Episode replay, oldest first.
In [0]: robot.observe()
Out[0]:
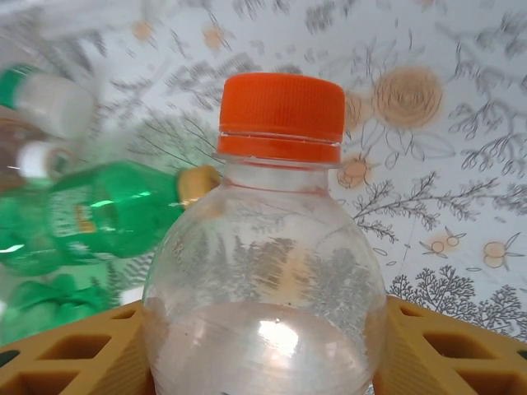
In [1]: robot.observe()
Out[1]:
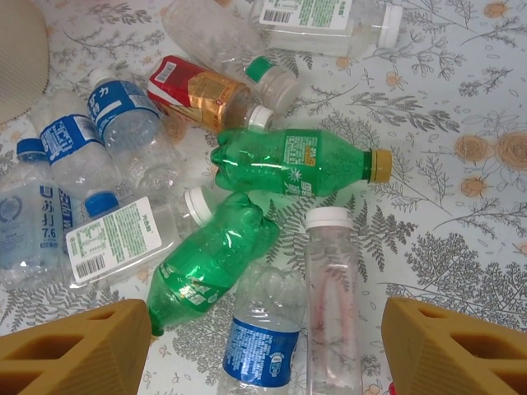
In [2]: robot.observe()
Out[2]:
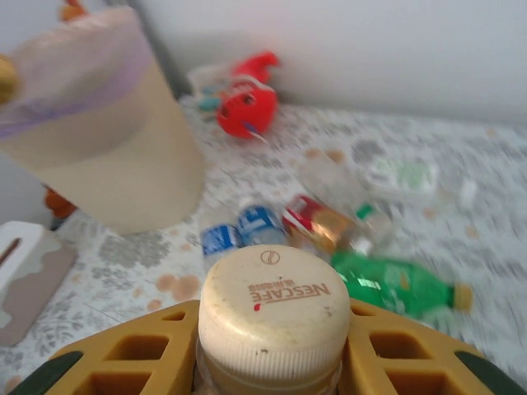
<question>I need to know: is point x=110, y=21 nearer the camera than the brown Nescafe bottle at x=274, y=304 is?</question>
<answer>no</answer>
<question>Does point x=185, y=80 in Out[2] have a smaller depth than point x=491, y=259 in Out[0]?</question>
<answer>no</answer>
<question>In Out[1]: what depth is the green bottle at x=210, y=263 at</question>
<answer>10.6 inches</answer>
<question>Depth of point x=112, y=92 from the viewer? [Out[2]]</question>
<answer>15.7 inches</answer>
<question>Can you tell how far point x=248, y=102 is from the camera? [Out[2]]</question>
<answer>24.9 inches</answer>
